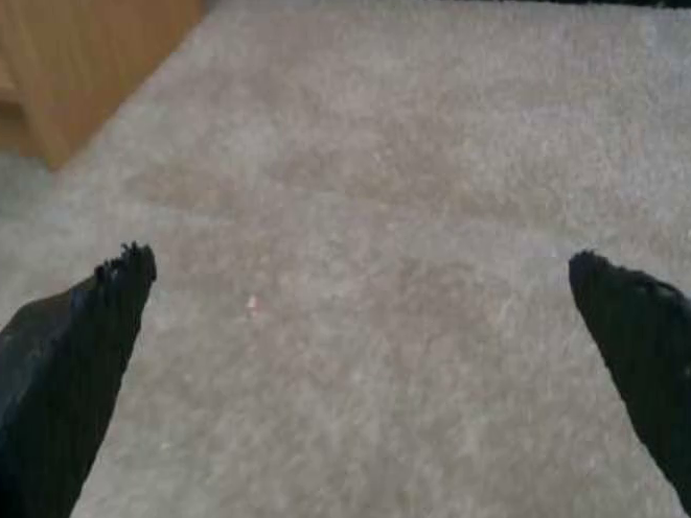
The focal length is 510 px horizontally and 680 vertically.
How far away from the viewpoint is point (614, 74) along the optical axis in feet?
1.849

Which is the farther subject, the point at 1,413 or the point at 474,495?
the point at 474,495

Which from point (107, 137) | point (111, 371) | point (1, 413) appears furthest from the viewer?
point (107, 137)

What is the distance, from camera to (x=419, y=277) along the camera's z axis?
0.395 metres

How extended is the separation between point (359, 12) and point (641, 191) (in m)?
0.418

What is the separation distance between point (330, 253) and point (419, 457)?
157 mm

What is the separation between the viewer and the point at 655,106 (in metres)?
0.521

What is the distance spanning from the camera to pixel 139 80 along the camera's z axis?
2.056 ft

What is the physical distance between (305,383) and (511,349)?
0.140m

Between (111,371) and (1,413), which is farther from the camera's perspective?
(111,371)

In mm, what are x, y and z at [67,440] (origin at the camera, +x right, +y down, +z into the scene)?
(-48, 24, 85)

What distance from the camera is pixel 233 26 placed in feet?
2.345

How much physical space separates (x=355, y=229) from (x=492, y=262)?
112mm

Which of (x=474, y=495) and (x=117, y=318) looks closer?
(x=117, y=318)

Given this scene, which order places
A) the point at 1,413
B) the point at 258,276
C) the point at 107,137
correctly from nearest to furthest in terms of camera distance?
the point at 1,413 < the point at 258,276 < the point at 107,137

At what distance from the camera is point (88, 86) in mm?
551

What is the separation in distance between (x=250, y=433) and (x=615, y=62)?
50.6 cm

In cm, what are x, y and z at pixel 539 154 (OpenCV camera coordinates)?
(17.9, -7.3, 48.3)

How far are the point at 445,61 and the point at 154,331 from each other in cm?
41.0

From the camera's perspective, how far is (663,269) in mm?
385

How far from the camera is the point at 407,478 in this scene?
0.296m

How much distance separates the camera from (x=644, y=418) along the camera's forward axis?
0.340 ft

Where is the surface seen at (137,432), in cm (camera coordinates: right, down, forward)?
(-13.6, 8.5, 32.5)
